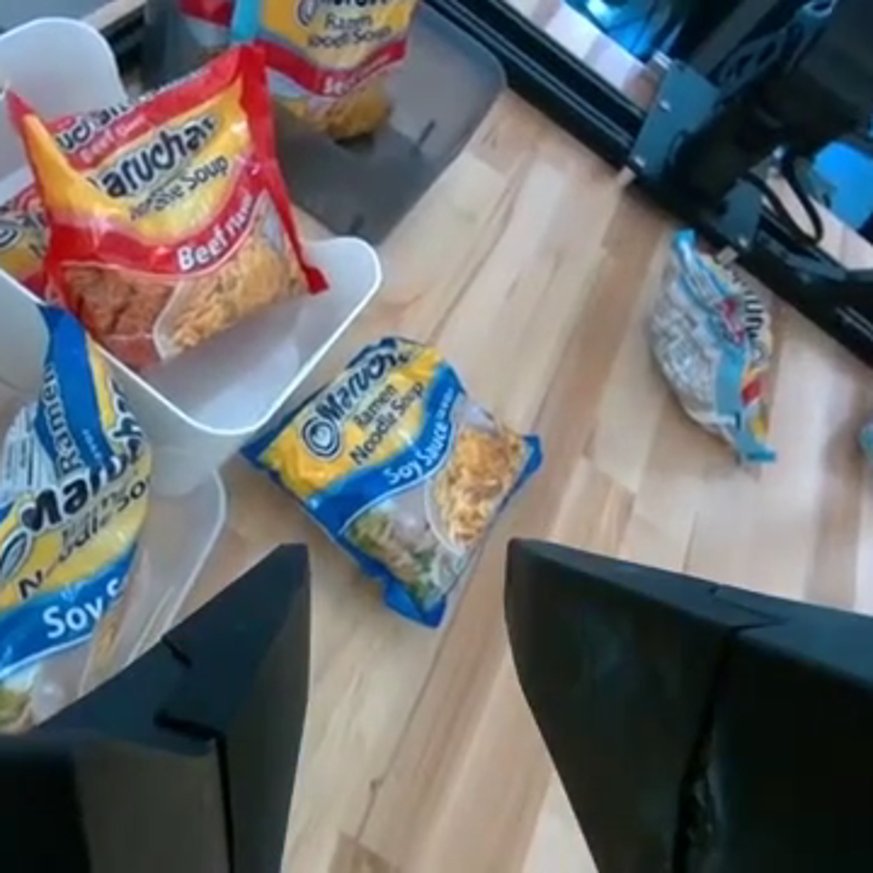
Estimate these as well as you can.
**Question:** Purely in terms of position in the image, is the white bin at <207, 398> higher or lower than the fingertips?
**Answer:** higher

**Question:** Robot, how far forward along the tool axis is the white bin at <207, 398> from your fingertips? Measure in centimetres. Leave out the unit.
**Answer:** 27.6

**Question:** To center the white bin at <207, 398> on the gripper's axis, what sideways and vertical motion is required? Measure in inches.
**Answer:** left by 2.9, down by 2.2

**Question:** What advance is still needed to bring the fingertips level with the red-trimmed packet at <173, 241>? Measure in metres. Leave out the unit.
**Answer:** 0.231

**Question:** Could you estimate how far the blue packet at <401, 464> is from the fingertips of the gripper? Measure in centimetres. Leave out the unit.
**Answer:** 27.3

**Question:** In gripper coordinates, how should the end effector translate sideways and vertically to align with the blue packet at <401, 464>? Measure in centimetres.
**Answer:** right by 2.1, down by 8.4

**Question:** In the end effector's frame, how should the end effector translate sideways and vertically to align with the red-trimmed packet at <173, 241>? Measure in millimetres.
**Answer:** left by 77, up by 24

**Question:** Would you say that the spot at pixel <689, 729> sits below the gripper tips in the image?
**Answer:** yes

